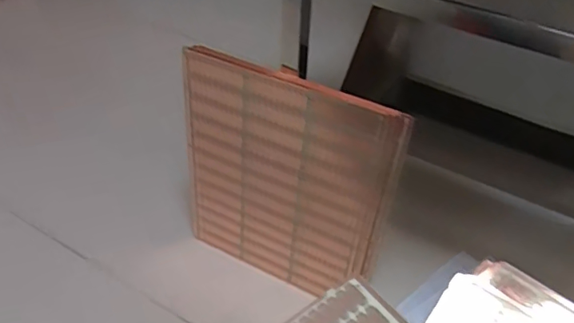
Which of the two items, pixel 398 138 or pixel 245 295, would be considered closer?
pixel 398 138

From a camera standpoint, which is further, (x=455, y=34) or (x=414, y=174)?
(x=455, y=34)

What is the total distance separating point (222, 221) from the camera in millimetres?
1013

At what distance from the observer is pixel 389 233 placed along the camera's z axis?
3.307ft

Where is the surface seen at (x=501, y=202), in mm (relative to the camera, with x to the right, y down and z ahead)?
(422, 81, 997)

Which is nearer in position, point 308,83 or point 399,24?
point 308,83

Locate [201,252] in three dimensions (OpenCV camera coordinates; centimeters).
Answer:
(-18.3, 19.5, 108.9)

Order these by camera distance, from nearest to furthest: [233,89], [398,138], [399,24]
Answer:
1. [398,138]
2. [233,89]
3. [399,24]

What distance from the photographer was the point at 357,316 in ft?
1.435

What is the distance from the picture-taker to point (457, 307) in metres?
0.445

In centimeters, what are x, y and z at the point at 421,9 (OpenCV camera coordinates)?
(31.8, -35.8, 119.7)

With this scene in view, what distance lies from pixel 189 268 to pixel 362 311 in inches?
29.26

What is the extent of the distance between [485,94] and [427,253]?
53.0 cm

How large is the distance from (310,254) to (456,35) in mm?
689

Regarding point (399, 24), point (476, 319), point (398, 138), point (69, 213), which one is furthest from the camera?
point (69, 213)

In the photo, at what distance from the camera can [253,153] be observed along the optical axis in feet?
2.854

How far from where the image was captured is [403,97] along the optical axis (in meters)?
1.237

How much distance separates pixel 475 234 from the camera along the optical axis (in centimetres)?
102.2

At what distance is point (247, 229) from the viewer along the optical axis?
0.992m

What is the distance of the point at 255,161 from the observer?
87.5 cm

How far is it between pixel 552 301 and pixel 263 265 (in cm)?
63.8

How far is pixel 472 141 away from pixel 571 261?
370mm

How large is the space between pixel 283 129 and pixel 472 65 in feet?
2.362
